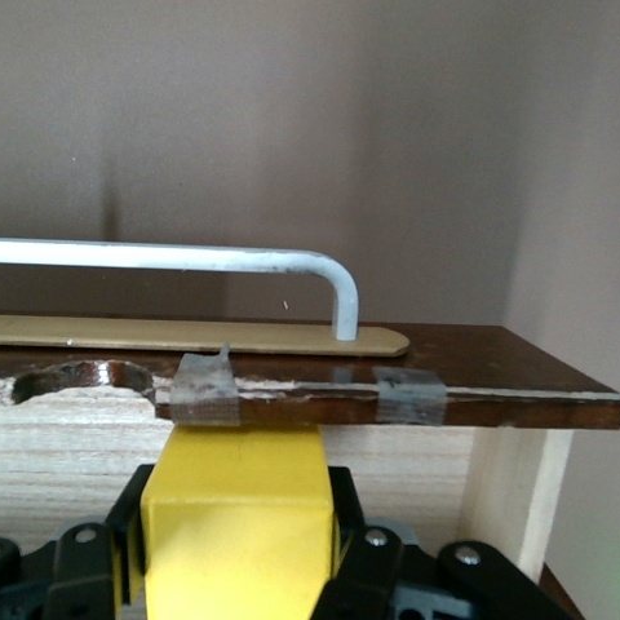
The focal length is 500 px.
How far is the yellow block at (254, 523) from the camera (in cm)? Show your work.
Physical size ≈ 5.0 cm
Edge pixels: (144, 523), (333, 523)
Size in the image = 333 − 144 = 189 px
Distance = focal length × physical size ÷ size in the image = 500 × 5.0 ÷ 189 = 13.2 cm
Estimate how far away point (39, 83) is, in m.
0.29
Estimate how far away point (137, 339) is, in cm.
17.2
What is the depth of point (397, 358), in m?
0.18
